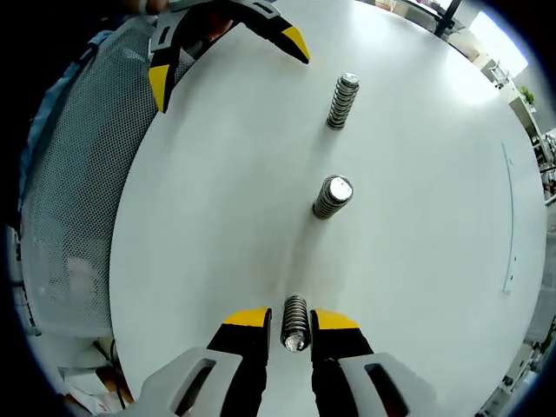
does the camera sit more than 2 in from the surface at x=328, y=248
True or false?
True

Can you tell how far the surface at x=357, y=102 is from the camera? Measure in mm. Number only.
151

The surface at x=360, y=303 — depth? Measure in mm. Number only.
133

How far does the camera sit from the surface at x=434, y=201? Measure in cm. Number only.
14

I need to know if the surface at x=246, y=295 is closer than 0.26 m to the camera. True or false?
True

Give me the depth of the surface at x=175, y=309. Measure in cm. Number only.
14

